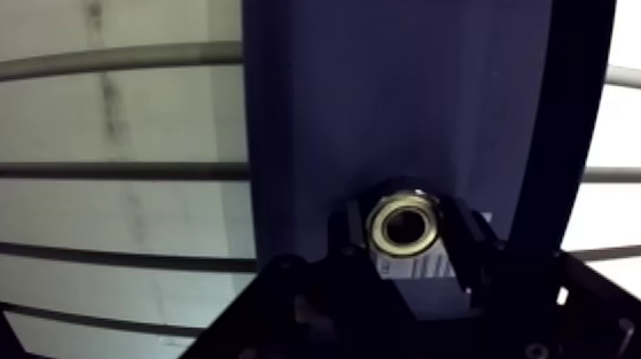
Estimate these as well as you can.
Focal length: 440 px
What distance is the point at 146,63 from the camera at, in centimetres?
Somewhere near 16.3 centimetres.
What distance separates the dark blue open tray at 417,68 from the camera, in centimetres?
I'd estimate 15.6 centimetres.
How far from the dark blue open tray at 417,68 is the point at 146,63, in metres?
The distance is about 0.106 metres.
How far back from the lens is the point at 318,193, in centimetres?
I'd estimate 17.9 centimetres.
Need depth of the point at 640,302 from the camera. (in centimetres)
Around 9.9 centimetres.
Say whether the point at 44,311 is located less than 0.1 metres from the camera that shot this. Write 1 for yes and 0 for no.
0
